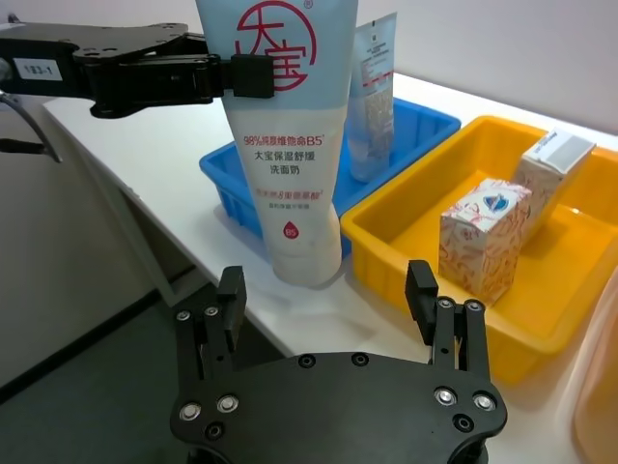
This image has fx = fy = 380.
### Estimate the distance between the camera and pixel (412, 384). Roughly is fine.
approx. 11 cm

### Can you estimate how far pixel (216, 441) is from pixel (279, 92)? Roughly is fine.
approx. 14 cm

### Range to pixel (216, 441)? Roughly is fine.
approx. 10 cm

### Camera distance of pixel (279, 92)? Roughly is fine.
approx. 18 cm

### Let me know whether pixel (381, 44) is farther from the camera than 70 cm.
no

### Camera distance of pixel (421, 417)? Roughly is fine.
approx. 10 cm

### From where the camera sits, does pixel (184, 267) lie nearer than pixel (386, 400)?
no

